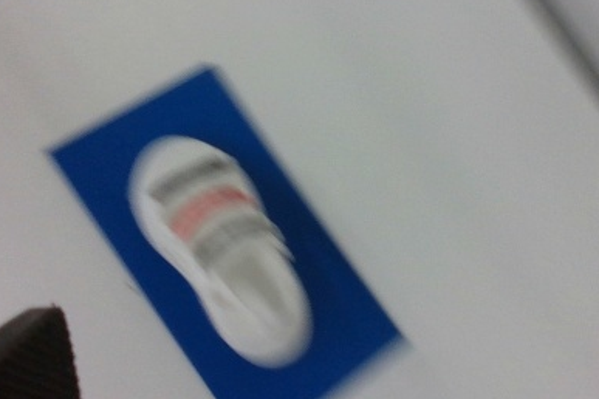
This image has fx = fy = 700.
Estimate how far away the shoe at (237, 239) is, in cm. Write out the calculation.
True span: about 5.0 cm
Edges: (186, 278), (267, 218)
Apparent span = sqrt((267 - 186)^2 + (278 - 218)^2) = 101 px
Distance from the camera = focal length * true span / apparent span = 700 * 5.0 / 101 = 34.7 cm
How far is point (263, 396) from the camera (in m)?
0.375
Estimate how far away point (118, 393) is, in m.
0.358
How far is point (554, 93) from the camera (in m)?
0.474
